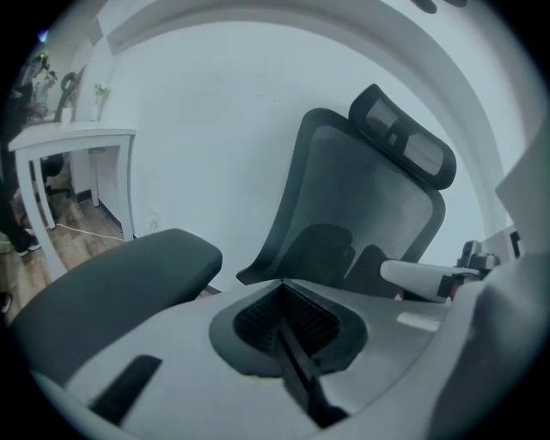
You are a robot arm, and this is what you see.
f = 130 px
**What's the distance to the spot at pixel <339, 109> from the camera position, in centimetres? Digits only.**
29.5

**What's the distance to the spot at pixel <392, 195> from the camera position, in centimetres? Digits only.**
28.6

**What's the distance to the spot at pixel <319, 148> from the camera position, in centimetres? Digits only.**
29.7

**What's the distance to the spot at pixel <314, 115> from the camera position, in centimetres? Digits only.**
28.9

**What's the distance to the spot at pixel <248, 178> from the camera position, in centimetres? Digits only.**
40.3

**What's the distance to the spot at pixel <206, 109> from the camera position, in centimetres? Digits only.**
33.0

